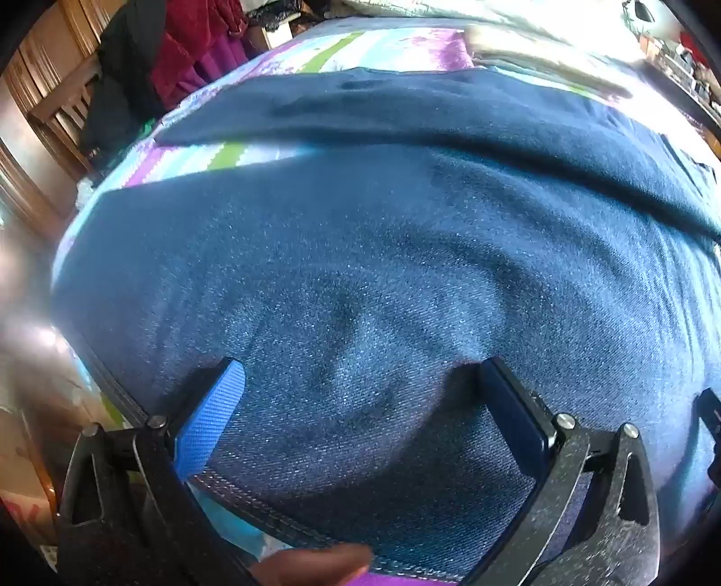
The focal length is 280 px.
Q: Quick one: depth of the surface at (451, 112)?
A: approx. 142 mm
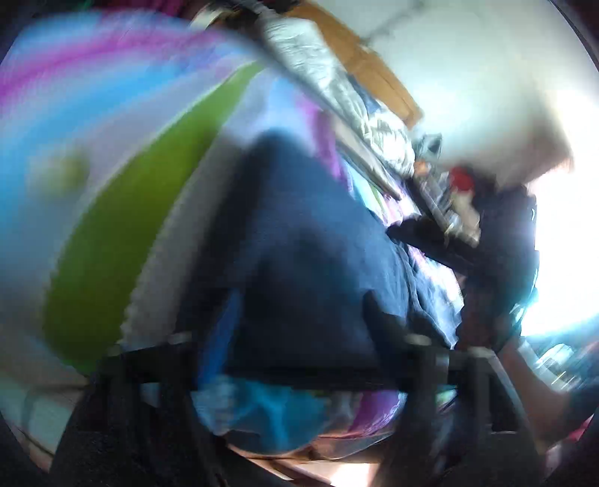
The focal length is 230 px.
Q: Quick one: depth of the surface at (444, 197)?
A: approx. 1671 mm
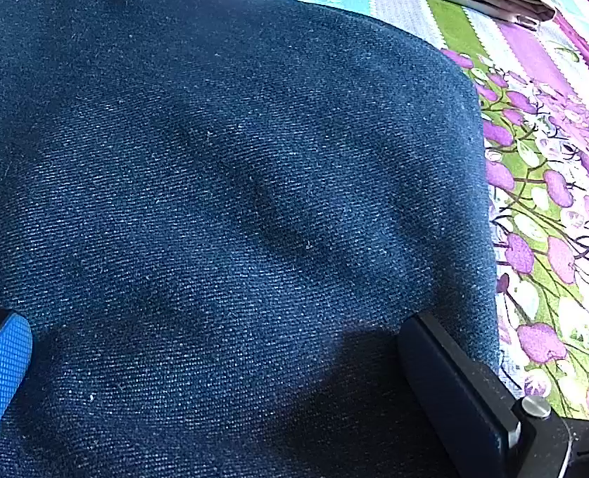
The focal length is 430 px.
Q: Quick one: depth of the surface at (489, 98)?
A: approx. 279 mm
